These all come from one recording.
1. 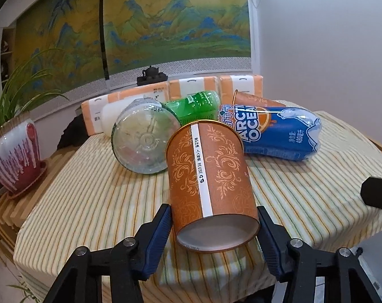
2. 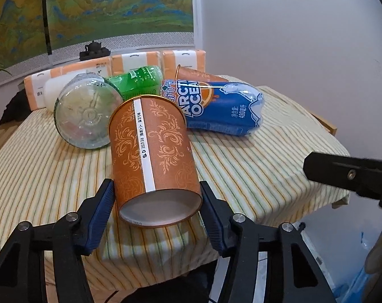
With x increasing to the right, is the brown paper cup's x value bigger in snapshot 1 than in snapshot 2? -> Yes.
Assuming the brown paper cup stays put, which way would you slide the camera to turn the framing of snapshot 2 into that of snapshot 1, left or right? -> Left.
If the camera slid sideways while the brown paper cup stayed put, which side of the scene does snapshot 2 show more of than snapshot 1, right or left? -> Right.
